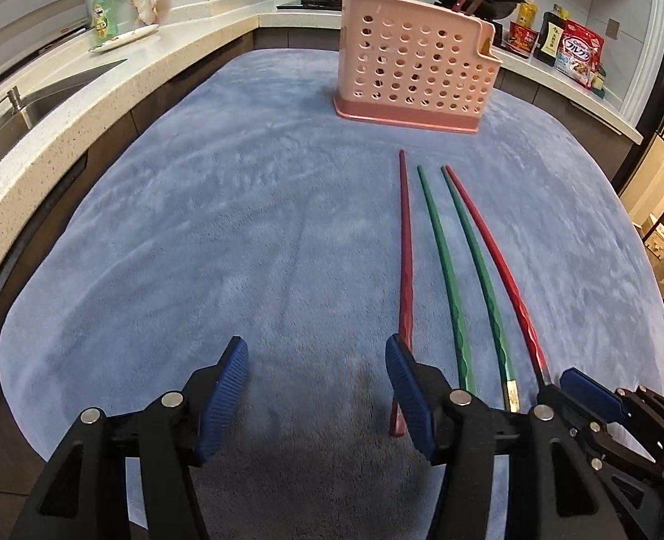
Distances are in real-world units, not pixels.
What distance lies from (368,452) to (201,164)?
0.254m

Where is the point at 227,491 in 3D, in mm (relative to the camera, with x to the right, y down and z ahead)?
(-50, 111, 112)

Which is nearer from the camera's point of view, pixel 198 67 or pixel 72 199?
pixel 72 199

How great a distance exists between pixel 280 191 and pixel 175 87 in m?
0.338

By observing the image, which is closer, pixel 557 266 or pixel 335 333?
pixel 335 333

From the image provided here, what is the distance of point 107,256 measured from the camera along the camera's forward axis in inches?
6.88

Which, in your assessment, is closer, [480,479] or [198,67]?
[480,479]

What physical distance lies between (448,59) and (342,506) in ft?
1.229

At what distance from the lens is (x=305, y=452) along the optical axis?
0.129m

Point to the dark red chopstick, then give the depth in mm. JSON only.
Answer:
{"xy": [406, 257], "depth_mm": 198}

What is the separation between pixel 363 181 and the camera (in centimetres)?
24.0

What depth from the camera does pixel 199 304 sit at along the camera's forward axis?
0.545 feet

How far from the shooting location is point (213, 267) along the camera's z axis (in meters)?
0.181

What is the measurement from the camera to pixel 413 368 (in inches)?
3.76

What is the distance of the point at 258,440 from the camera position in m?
0.129

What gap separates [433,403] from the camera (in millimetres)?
77

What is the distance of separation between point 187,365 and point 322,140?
0.228 m

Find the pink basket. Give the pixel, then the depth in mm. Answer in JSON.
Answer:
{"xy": [411, 73], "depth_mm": 254}

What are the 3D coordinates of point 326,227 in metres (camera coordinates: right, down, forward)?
(-0.004, -0.030, 0.208)
